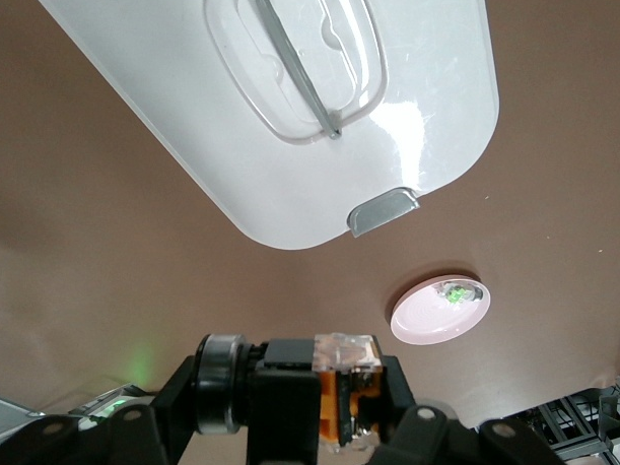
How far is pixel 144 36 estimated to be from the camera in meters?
0.24

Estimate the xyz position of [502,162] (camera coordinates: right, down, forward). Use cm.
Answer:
(26.1, -9.4, 52.6)

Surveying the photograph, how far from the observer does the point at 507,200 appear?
0.57 m

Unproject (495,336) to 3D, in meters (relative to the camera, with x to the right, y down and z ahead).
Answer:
(0.391, 0.219, 0.815)

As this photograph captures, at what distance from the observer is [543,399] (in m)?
1.08

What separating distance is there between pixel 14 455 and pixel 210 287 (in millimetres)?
515

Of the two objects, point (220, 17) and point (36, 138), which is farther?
point (36, 138)

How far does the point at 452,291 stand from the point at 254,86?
528mm

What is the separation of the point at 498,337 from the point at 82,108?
834 millimetres

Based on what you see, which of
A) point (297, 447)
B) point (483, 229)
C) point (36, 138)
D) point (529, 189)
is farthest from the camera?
point (483, 229)

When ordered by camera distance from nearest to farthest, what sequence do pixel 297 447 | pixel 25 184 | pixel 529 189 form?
pixel 297 447 < pixel 25 184 < pixel 529 189

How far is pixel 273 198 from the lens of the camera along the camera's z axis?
32.4cm

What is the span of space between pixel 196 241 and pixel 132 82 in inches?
12.01

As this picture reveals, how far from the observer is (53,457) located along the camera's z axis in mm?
96

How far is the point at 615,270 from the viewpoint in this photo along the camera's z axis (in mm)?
724

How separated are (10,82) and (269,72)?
0.952 ft

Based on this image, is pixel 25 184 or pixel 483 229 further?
pixel 483 229

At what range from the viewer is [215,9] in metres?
0.23

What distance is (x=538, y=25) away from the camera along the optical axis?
41.5 centimetres

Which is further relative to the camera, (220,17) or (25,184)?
(25,184)

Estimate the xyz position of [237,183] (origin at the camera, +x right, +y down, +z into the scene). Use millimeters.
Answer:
(-57, -39, 311)

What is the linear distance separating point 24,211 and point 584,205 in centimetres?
78.1

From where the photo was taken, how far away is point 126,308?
23.75 inches
